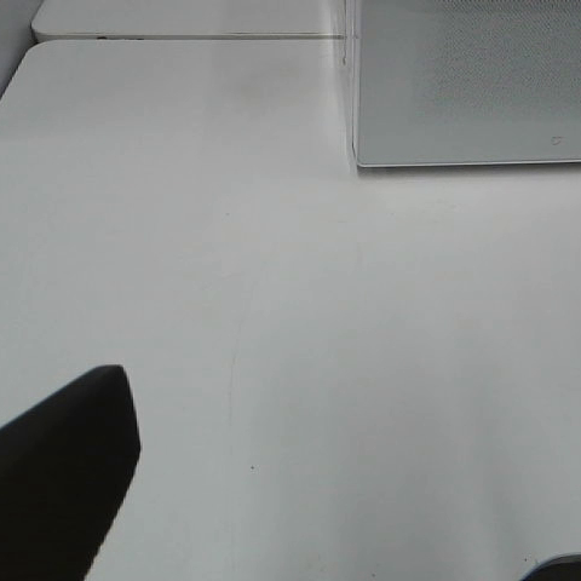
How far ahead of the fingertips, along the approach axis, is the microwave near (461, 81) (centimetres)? 38.9
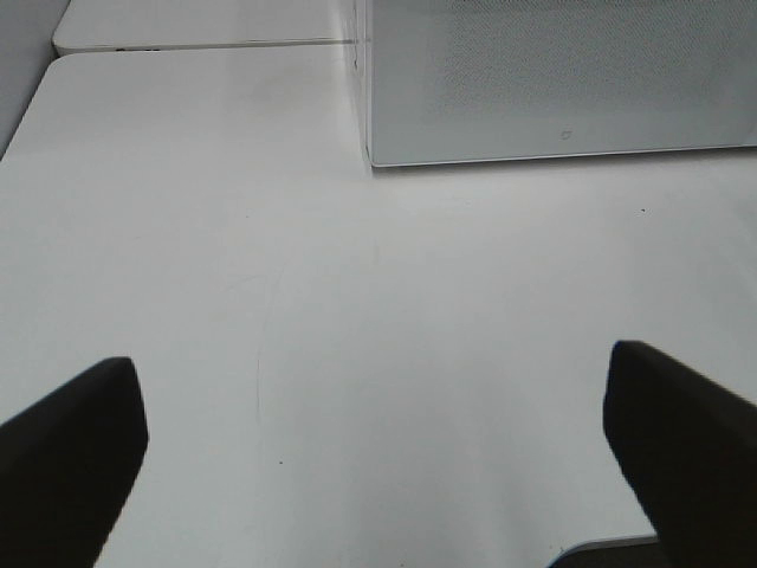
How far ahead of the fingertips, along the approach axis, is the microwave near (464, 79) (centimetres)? 38.7
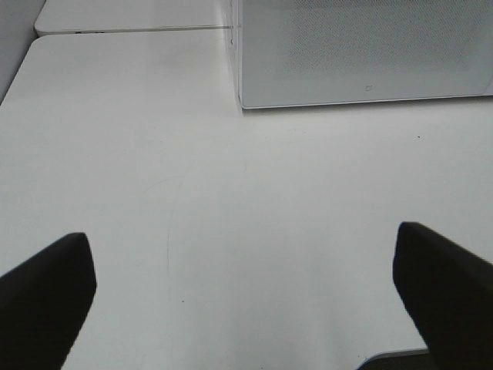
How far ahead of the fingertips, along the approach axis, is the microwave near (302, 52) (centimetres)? 38.7
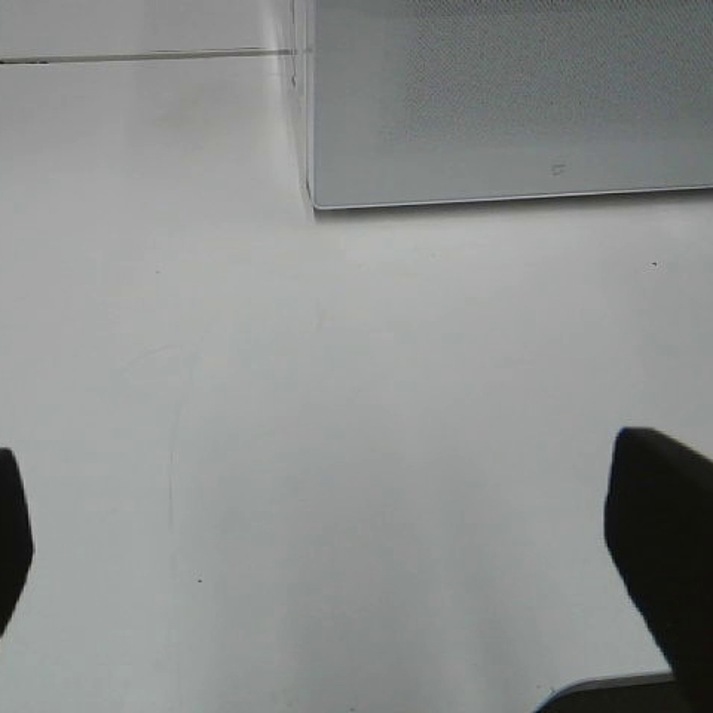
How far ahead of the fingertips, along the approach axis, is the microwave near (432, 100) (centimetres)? 38.7
